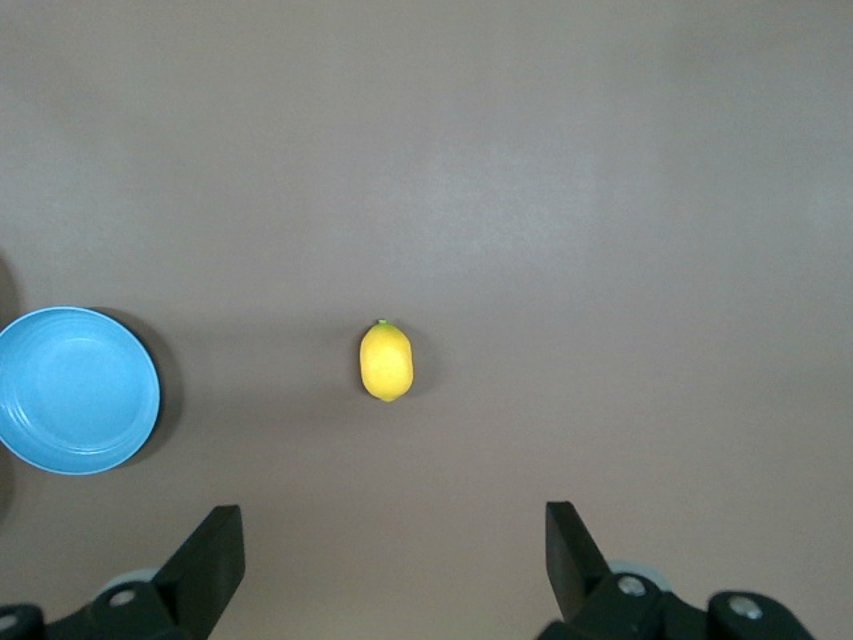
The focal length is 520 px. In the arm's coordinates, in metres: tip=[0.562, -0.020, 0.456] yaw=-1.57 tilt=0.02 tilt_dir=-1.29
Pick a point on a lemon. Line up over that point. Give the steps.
Lemon: at (385, 362)
Going straight down, the gripper lands at: (408, 330)
Error right in the picture ≈ -0.025 m
Error up in the picture ≈ -0.027 m
Picture right, in the arm's axes = (cos(yaw), sin(yaw)) = (cos(-1.57), sin(-1.57)) = (0.001, -1.000)
Picture up, in the arm's axes = (-sin(yaw), cos(yaw)) = (1.000, 0.001)
Move = error right · picture right + error up · picture up = -0.025 · (0.001, -1.000) + (-0.027) · (1.000, 0.001) = (-0.027, 0.025) m
Target = tip + move = (0.562, -0.020) + (-0.027, 0.025) = (0.535, 0.005) m
Length of the move = √((-0.027)² + 0.025²) = 0.037 m
Already lined up (within 0.02 m)? 0.037 ≥ 0.02, so no
